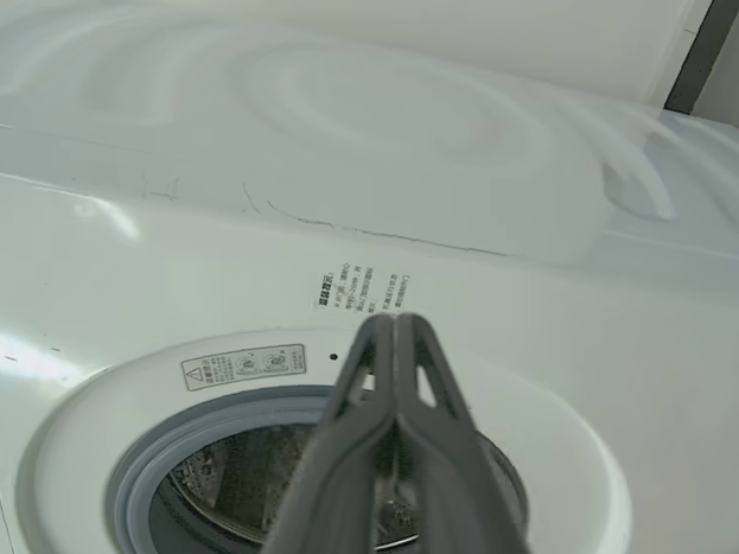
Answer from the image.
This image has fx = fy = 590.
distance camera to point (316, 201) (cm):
33.7
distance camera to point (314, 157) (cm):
39.0
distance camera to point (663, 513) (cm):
45.2
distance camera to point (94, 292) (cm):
33.5
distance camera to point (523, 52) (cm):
87.7
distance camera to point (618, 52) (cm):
87.1
